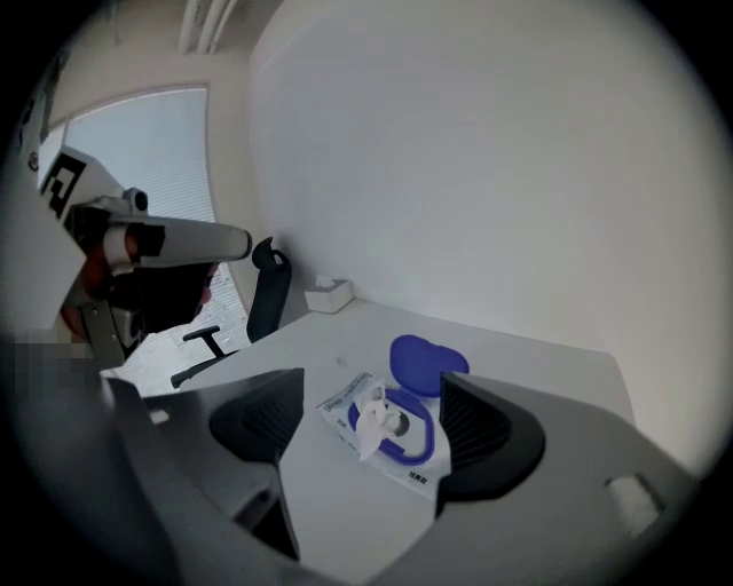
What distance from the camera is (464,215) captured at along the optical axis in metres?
0.282

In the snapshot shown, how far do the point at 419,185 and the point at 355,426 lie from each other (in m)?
0.412

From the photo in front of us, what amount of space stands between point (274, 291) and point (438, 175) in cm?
73.8

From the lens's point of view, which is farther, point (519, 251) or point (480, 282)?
point (480, 282)

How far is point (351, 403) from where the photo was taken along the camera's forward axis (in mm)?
193

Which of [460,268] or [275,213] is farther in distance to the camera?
[275,213]

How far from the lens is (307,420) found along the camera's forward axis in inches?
7.95

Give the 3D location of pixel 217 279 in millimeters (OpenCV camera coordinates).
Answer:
(-977, -61, 896)

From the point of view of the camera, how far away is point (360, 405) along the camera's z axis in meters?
0.171

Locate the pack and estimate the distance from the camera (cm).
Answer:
[389, 429], 16.0 cm

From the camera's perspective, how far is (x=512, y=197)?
0.215 m

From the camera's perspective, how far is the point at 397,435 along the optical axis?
0.511 feet

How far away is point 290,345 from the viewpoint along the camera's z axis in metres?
0.382

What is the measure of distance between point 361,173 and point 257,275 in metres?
0.958

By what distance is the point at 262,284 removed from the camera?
2.743ft

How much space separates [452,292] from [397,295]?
15.2cm

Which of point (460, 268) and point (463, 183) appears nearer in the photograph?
point (463, 183)

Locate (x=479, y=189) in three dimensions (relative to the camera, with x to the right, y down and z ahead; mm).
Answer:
(190, -174, 246)
